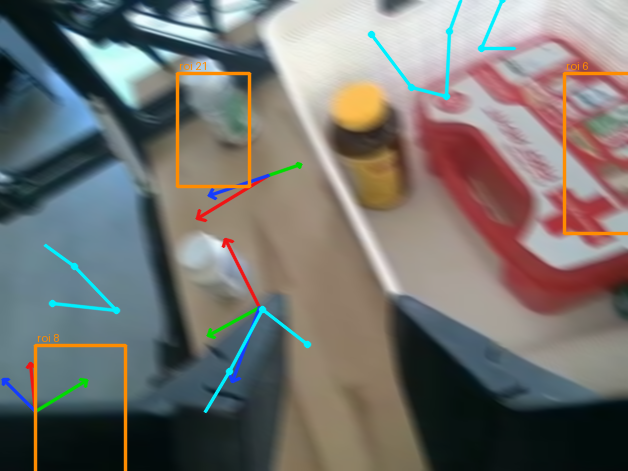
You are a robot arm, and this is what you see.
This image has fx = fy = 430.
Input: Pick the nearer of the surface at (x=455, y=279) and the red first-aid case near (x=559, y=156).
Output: The red first-aid case near (x=559, y=156).
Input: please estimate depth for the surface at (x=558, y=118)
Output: Approx. 37.9cm.
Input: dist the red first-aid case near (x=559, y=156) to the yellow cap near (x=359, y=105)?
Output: Approx. 17.6cm.
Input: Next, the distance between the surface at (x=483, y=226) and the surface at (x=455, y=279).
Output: Approx. 7.0cm.
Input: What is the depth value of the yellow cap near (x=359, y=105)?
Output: Approx. 38.7cm.
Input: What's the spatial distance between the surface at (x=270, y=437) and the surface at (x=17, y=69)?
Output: Approx. 313.2cm.
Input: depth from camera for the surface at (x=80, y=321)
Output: Approx. 159.1cm.
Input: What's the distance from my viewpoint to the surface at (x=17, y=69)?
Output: Approx. 246.4cm.
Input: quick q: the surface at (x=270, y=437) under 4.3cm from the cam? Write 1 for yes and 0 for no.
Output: 0
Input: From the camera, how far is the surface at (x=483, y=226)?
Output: Approx. 36.9cm.
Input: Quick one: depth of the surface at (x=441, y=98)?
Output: Approx. 42.8cm.
